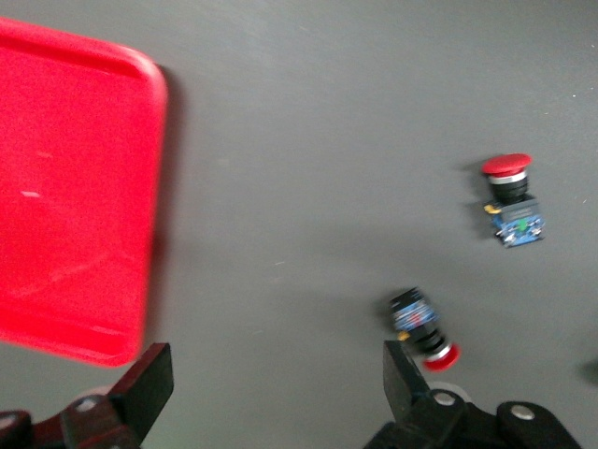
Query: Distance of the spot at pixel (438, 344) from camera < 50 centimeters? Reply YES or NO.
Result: YES
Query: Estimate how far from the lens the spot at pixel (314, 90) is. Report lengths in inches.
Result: Approximately 13.0 inches
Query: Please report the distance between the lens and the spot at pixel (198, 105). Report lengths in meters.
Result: Approximately 0.345 meters
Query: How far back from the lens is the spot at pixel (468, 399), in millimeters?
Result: Approximately 397 millimeters
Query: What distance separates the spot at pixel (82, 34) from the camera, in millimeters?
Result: Approximately 339 millimeters
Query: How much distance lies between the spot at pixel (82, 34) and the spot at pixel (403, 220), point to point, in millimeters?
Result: Approximately 353 millimeters
